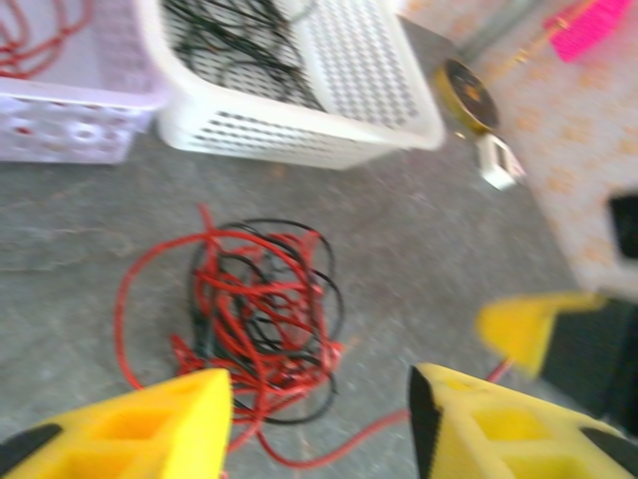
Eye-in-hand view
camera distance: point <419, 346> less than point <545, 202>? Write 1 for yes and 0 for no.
1
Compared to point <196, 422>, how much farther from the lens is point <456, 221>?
Around 17.5 inches.
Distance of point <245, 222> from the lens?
Around 12.7 inches.
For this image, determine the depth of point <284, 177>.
Around 14.5 inches.
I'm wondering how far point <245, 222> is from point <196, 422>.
Around 10.1 inches.
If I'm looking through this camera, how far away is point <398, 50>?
Around 15.4 inches.
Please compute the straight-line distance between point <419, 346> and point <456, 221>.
Around 8.1 inches.
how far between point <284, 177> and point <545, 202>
Around 24.0 inches.
